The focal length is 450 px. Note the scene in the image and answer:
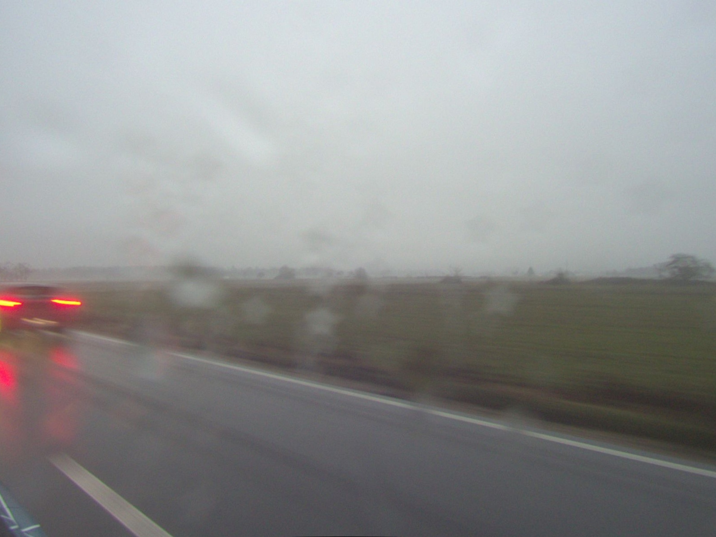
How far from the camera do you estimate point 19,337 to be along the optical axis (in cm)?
902

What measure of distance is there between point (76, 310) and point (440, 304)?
36720 millimetres

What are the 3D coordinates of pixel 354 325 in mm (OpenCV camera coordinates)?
(-182, 2922, 23651)

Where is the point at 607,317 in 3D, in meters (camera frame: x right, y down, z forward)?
(15.61, 2.97, 28.24)

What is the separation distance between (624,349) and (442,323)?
10.1 metres

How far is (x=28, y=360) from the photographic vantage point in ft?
28.5

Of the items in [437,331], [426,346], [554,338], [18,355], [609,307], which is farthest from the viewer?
[609,307]

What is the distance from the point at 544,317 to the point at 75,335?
2590 centimetres

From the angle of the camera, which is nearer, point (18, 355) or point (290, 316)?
point (18, 355)

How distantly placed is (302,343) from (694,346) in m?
13.7

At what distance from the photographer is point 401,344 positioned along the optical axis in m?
16.9

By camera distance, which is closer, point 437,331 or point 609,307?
point 437,331

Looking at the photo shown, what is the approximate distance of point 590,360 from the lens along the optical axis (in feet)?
43.1

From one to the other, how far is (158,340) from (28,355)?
3324 millimetres

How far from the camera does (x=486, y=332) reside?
19862 mm

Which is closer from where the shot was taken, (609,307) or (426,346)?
(426,346)

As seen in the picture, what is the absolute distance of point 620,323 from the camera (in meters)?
23.8

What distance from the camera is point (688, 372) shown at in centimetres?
1169

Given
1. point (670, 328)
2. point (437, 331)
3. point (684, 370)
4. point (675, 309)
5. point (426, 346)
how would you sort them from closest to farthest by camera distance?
point (684, 370)
point (426, 346)
point (437, 331)
point (670, 328)
point (675, 309)

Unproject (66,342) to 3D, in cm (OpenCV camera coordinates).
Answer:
(-631, 156, 954)

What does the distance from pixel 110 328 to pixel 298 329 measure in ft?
42.5

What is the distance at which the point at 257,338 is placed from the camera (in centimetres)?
1854

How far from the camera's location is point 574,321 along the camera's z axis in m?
25.7
